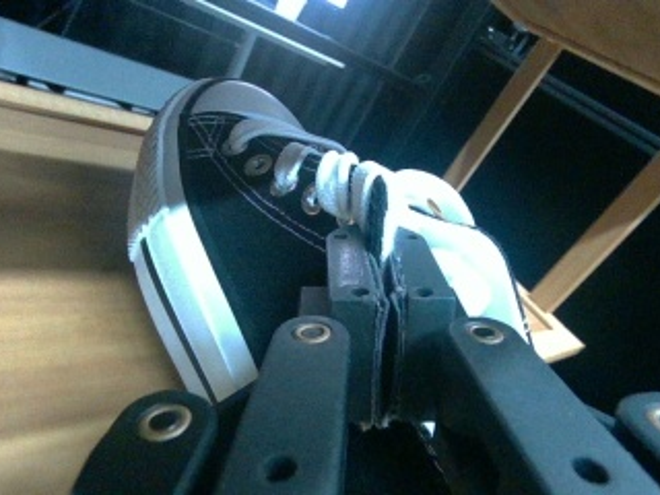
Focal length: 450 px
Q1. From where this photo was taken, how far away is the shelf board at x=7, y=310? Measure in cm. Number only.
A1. 13.7

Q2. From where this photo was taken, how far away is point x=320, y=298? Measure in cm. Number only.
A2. 9.3

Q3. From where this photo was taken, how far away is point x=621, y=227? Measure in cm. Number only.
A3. 32.3

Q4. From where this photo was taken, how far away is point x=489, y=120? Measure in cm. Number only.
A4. 39.9

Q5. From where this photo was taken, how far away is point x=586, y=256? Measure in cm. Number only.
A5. 34.0

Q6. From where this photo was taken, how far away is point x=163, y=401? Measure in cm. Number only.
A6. 6.1

